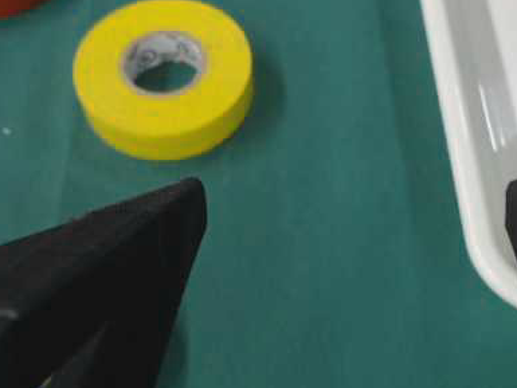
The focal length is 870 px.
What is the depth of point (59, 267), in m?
0.105
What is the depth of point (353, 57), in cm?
39.7
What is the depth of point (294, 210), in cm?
35.4
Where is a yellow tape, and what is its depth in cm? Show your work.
Pixel: (177, 125)
Opposite edges: (74, 78), (251, 78)
Size in pixels = 251 - 74 = 177 px
Actual size ≈ 7.2 cm
Distance = focal length · actual size / size in pixels = 870 · 7.2 / 177 = 35.4 cm
